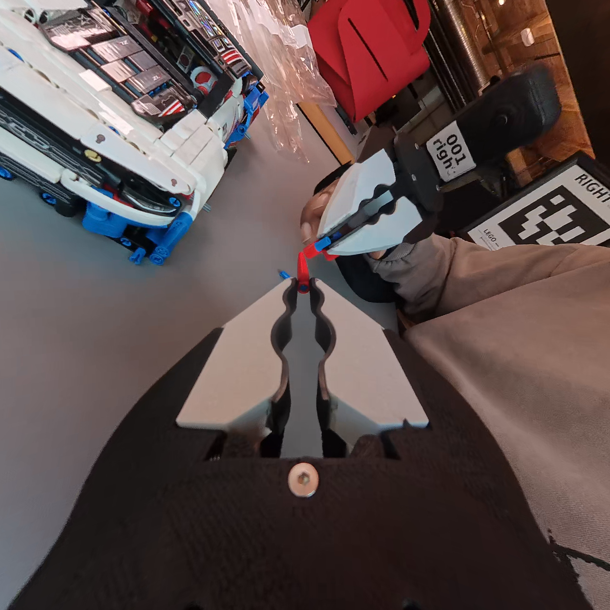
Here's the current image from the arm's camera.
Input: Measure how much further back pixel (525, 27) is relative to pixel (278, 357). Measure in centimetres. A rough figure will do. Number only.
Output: 388
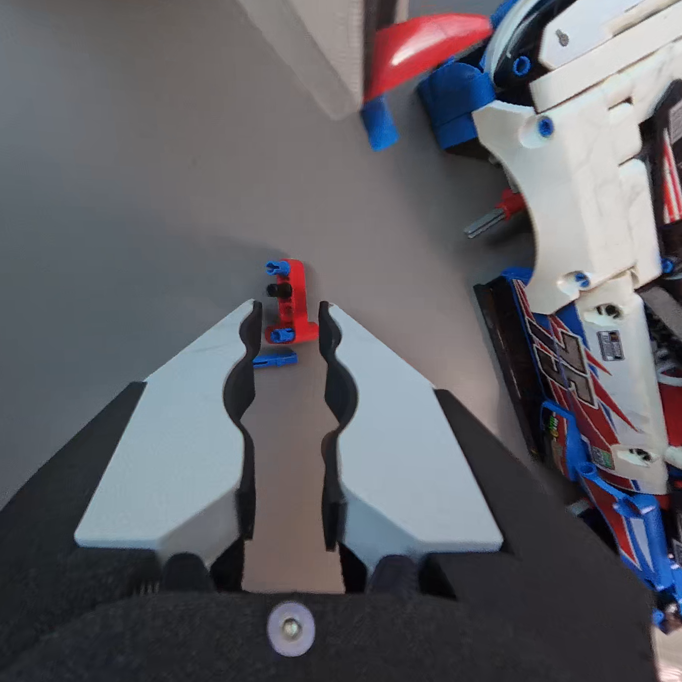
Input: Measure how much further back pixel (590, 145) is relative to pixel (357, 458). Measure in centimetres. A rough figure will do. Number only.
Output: 5
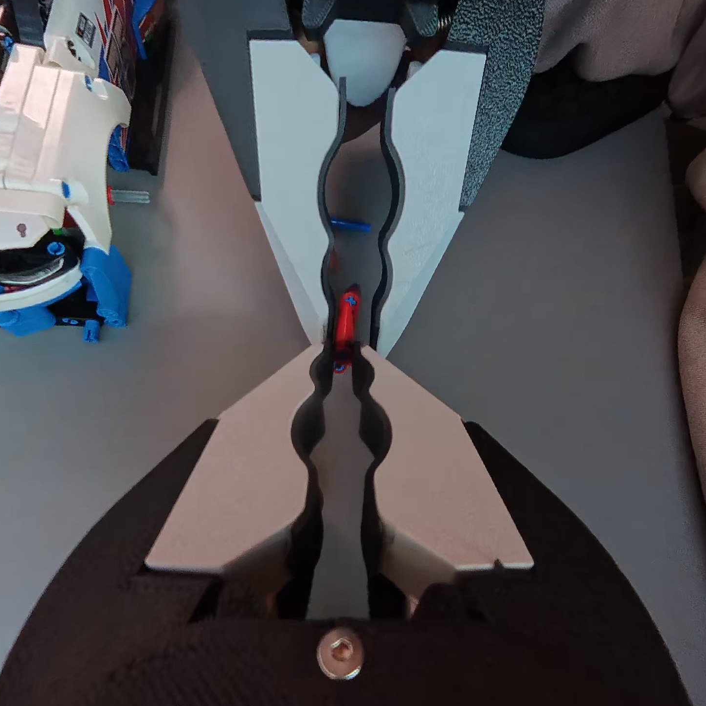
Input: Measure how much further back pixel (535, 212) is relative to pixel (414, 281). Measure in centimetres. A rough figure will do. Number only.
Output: 10
